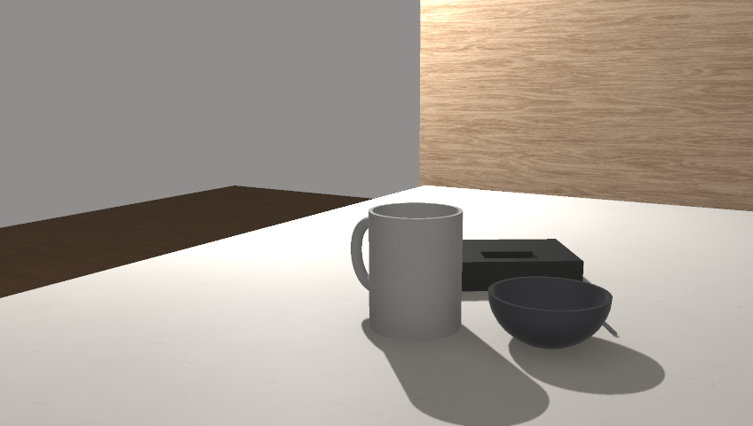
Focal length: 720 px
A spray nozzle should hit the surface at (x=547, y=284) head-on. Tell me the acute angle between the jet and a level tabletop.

8°.

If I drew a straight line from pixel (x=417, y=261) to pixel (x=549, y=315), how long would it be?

103 millimetres.

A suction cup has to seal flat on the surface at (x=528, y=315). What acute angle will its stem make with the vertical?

82°.

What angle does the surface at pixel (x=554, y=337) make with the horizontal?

55°.

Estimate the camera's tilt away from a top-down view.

80°.

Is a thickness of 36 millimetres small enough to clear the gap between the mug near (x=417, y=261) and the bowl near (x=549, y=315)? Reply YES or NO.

NO.

